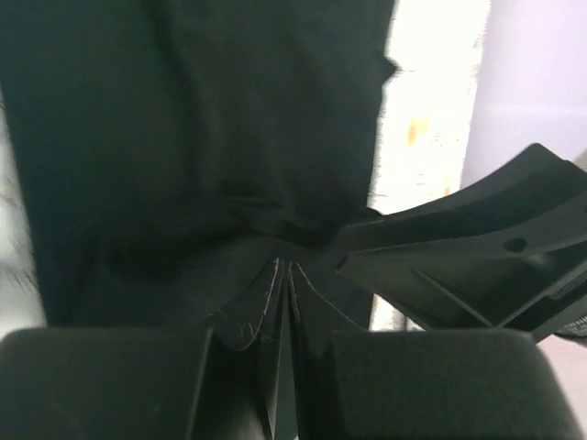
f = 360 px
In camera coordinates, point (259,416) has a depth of 6.5 centimeters.
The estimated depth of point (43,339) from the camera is 3.3 centimeters.
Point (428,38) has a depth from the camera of 36.2 centimeters.
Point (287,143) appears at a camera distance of 22.0 centimeters.
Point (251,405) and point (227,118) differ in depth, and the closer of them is point (251,405).
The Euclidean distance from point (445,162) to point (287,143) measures 36.0 centimeters.
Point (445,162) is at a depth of 50.1 centimeters.
